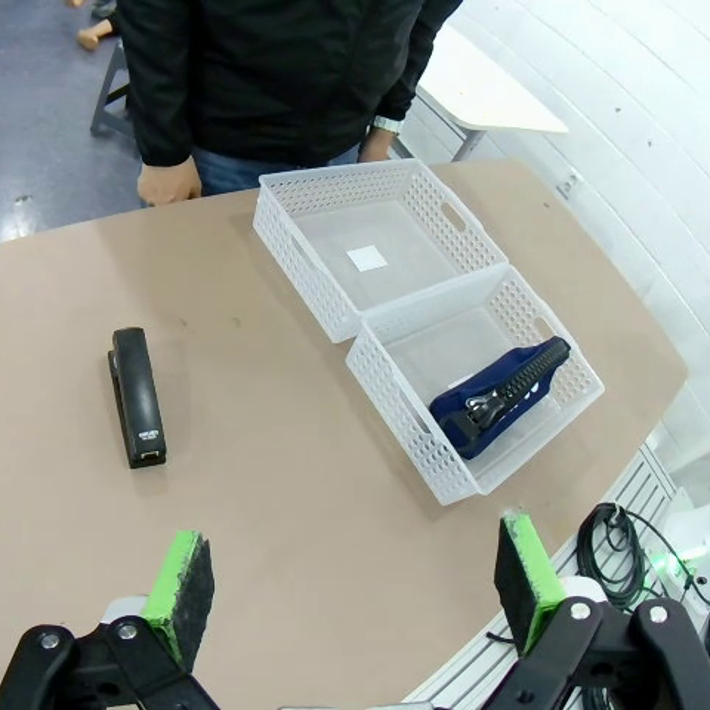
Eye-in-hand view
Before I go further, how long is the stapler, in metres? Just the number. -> 0.121
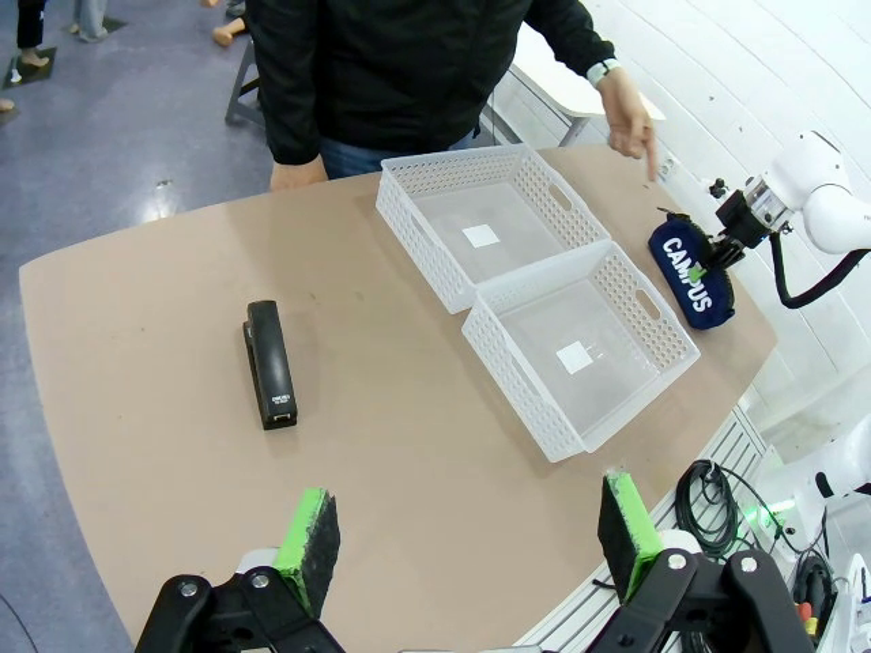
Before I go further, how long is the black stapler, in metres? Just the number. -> 0.121
